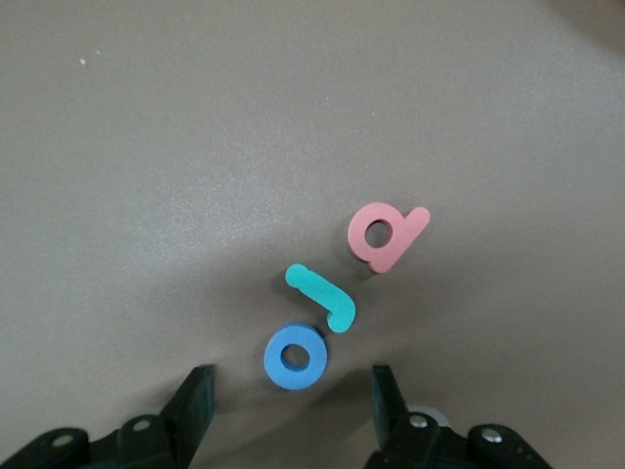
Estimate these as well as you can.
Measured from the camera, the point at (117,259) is 0.152 m away.
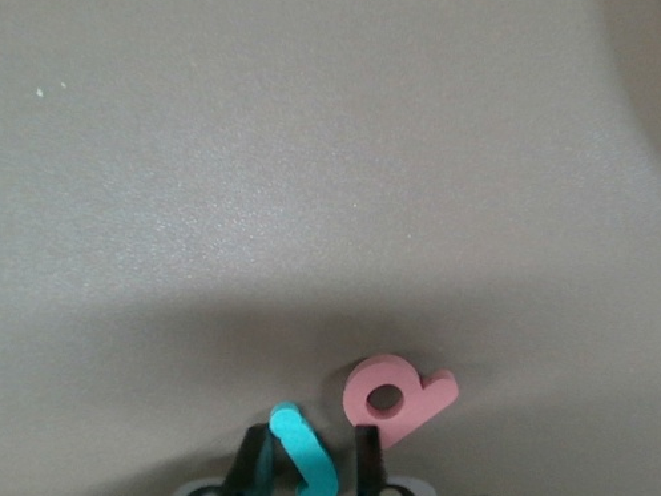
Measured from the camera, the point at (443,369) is 0.168 m away.
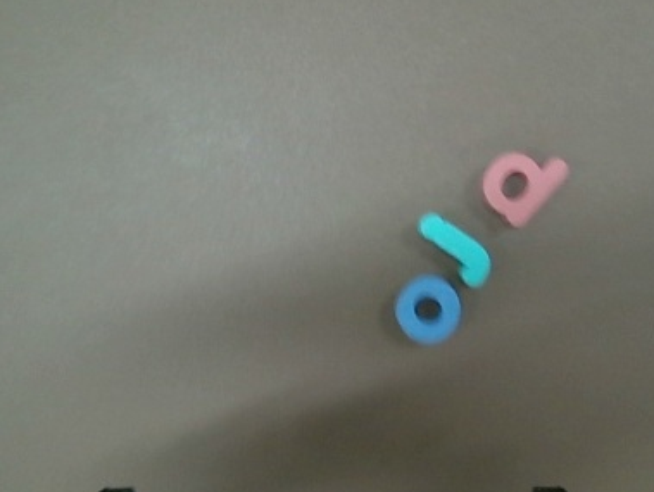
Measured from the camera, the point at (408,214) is 0.262 m away.
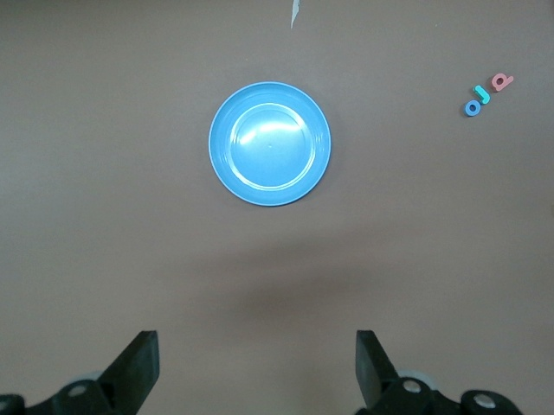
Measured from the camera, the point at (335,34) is 0.540 m away.
